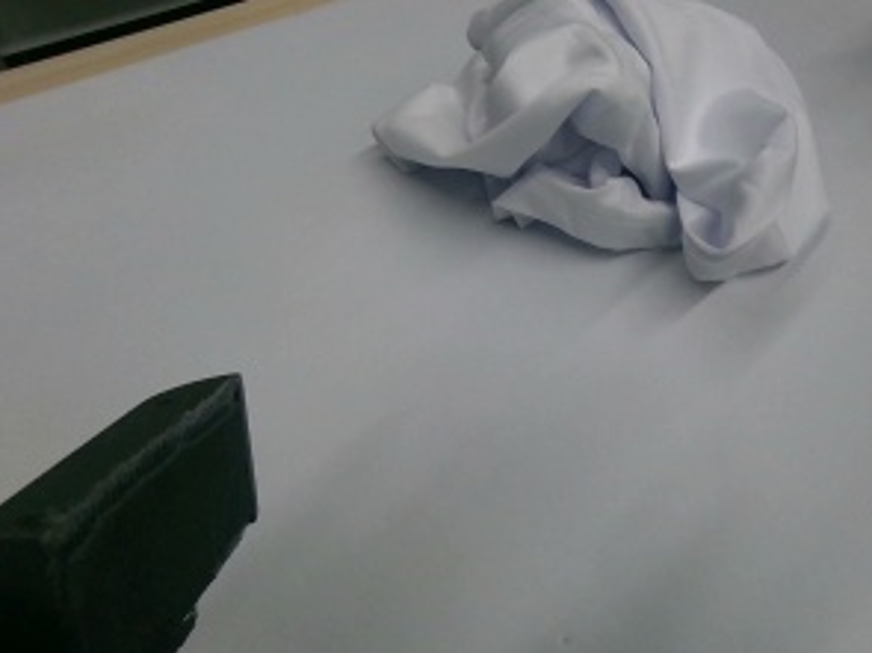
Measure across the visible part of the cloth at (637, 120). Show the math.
Actual span ≈ 16.4 cm
Edge pixels: (464, 66), (819, 177)
Apparent span = √((819 − 464)² + (177 − 66)²) = 372 px
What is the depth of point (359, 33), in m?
0.391
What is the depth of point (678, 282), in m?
0.246
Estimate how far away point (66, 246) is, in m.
0.254
